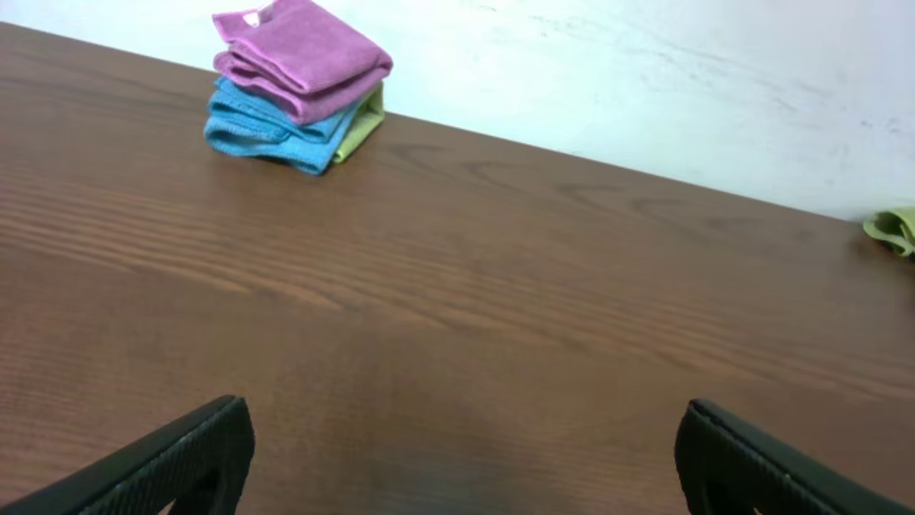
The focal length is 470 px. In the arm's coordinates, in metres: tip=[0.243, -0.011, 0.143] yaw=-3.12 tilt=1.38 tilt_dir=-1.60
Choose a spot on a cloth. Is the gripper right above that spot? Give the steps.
Cloth: at (300, 59)
Spot straight below the gripper: below the picture
Gap right in the picture ≈ -0.132 m
Gap up in the picture ≈ 0.379 m
Picture right, in the arm's axes = (cos(yaw), sin(yaw)) = (cos(-3.12), sin(-3.12)) = (-1.000, -0.022)
Picture up, in the arm's axes = (-sin(yaw), cos(yaw)) = (0.022, -1.000)
Move = gap right × picture right + gap up × picture up = -0.132 × (-1.000, -0.022) + 0.379 × (0.022, -1.000) = (0.140, -0.376) m
Target = tip + move = (0.243, -0.011) + (0.140, -0.376) = (0.383, -0.387) m
Distance to move = √(0.140² + (-0.376)²) = 0.401 m
Lined up (within 0.02 m)? 0.401 ≥ 0.02, so no
